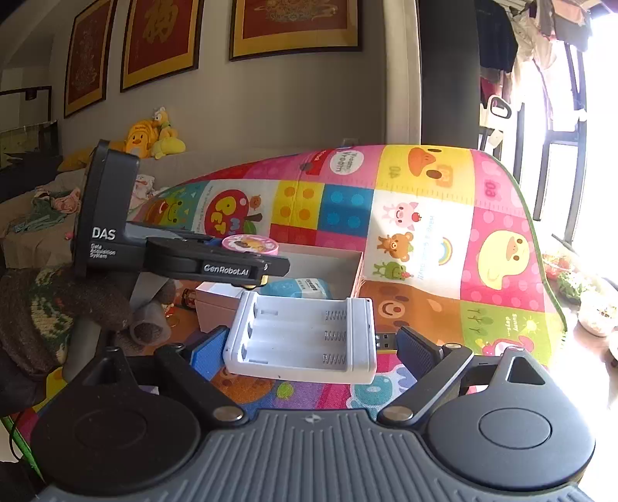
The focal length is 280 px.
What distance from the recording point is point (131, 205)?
1.065 m

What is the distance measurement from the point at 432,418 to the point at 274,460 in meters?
0.036

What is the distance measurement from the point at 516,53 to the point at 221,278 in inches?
89.75

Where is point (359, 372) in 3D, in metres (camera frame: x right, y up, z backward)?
(0.018, -0.044, -0.107)

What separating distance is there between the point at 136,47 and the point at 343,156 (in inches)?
72.90

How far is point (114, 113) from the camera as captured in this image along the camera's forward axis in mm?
1466

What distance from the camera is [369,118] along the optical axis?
1.212 m

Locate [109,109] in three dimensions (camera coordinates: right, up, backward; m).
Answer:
(-1.458, 1.082, -1.461)

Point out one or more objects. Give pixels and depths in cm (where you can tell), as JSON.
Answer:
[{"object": "pink box", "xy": [328, 260], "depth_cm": 48.4}, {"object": "white battery charger", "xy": [303, 340]}]

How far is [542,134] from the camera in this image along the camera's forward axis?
2086 millimetres

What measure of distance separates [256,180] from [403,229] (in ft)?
1.083

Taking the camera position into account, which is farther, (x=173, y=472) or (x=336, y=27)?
(x=336, y=27)

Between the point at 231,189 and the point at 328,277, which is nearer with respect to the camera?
the point at 328,277

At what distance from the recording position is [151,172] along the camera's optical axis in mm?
1312

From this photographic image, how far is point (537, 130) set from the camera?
6.859 feet

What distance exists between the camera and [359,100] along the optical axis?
1.188 m

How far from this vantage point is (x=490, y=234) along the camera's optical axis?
0.480 meters

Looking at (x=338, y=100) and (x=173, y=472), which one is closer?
(x=173, y=472)
